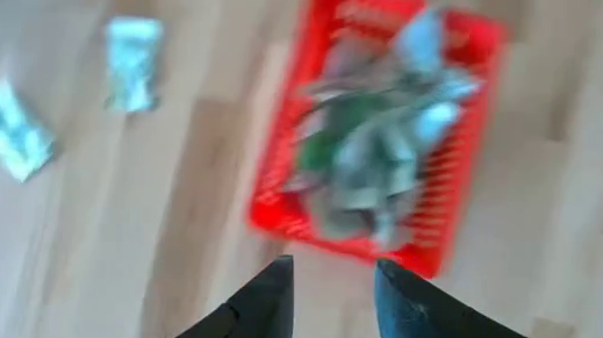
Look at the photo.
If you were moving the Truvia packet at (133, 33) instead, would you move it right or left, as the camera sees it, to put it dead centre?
Right.
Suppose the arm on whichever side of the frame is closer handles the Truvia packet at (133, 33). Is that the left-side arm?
Yes.
